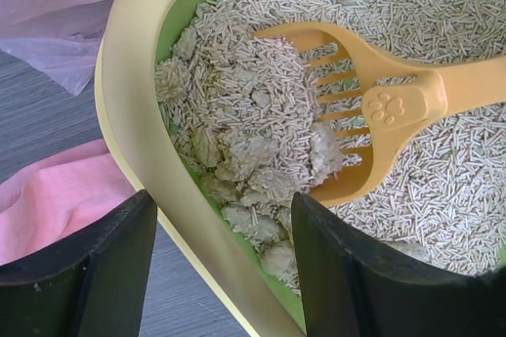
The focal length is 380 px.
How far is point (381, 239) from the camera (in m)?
0.245
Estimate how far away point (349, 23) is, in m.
0.243
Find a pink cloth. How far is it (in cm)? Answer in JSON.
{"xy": [63, 192], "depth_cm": 24.5}
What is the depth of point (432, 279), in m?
0.062
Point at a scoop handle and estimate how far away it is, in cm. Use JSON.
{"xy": [479, 84], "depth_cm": 14.9}
